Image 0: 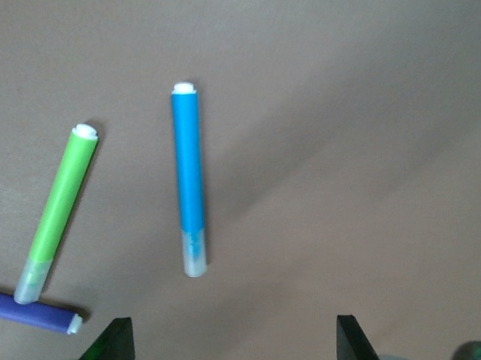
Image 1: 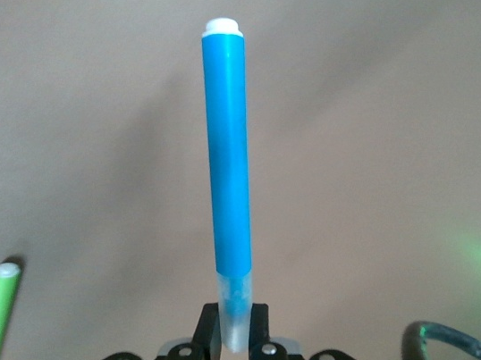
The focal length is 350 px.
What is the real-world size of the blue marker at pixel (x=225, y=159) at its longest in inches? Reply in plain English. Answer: I'd put the blue marker at pixel (x=225, y=159) at 5.3 inches.
